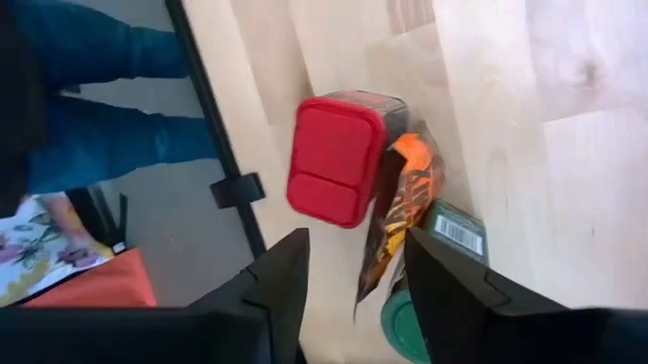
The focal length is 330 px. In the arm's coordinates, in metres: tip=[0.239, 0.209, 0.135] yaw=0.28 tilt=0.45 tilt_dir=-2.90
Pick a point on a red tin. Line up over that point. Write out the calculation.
Red tin: at (337, 160)
Where the gripper would land: (402, 183)
Offset right in the picture ~ -0.033 m
Offset up in the picture ~ 0.009 m
Picture right, in the arm's axes = (cos(yaw), sin(yaw)) = (cos(0.28), sin(0.28)) = (0.961, 0.276)
Picture up, in the arm's axes = (-sin(yaw), cos(yaw)) = (-0.276, 0.961)
Move = offset right * picture right + offset up * picture up = -0.033 * (0.961, 0.276) + 0.009 * (-0.276, 0.961) = (-0.034, 0.000) m
New position = tip + move = (0.239, 0.209) + (-0.034, 0.000) = (0.205, 0.209) m
Length of the move = sqrt((-0.034)**2 + 0.000**2) = 0.034 m
Already lined up (within 0.02 m)? 0.034 >= 0.02, so no
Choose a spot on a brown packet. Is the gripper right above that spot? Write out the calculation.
Brown packet: at (406, 206)
Where the gripper would land: (402, 183)
Offset right in the picture ~ 0.002 m
Offset up in the picture ~ -0.015 m
Picture right, in the arm's axes = (cos(yaw), sin(yaw)) = (cos(0.28), sin(0.28)) = (0.961, 0.276)
Picture up, in the arm's axes = (-sin(yaw), cos(yaw)) = (-0.276, 0.961)
Move = offset right * picture right + offset up * picture up = 0.002 * (0.961, 0.276) + (-0.015) * (-0.276, 0.961) = (0.006, -0.014) m
New position = tip + move = (0.239, 0.209) + (0.006, -0.014) = (0.245, 0.195) m
Length of the move = sqrt(0.006**2 + (-0.014)**2) = 0.015 m
Lined up (within 0.02 m)? 0.015 < 0.02, so yes
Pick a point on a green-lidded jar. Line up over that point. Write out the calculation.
Green-lidded jar: at (404, 326)
Where the gripper would land: (402, 183)
Offset right in the picture ~ 0.013 m
Offset up in the picture ~ -0.060 m
Picture right, in the arm's axes = (cos(yaw), sin(yaw)) = (cos(0.28), sin(0.28)) = (0.961, 0.276)
Picture up, in the arm's axes = (-sin(yaw), cos(yaw)) = (-0.276, 0.961)
Move = offset right * picture right + offset up * picture up = 0.013 * (0.961, 0.276) + (-0.060) * (-0.276, 0.961) = (0.029, -0.054) m
New position = tip + move = (0.239, 0.209) + (0.029, -0.054) = (0.268, 0.155) m
Length of the move = sqrt(0.029**2 + (-0.054)**2) = 0.061 m
Already lined up (within 0.02 m)? 0.061 >= 0.02, so no
